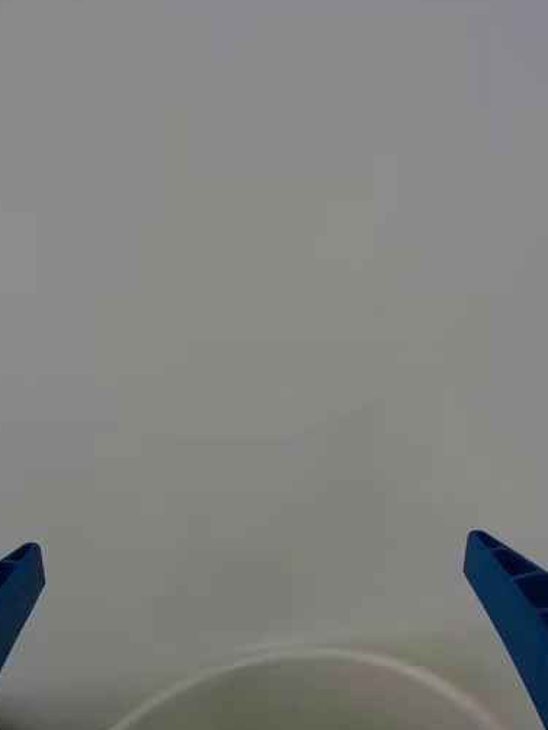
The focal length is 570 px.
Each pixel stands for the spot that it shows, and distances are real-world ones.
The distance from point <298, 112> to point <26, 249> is 12.9 centimetres.
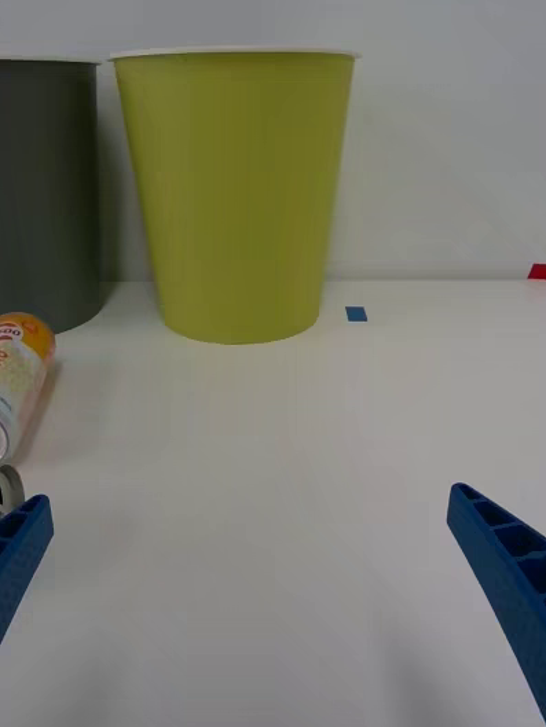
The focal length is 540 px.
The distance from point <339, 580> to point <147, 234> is 33.2 centimetres.
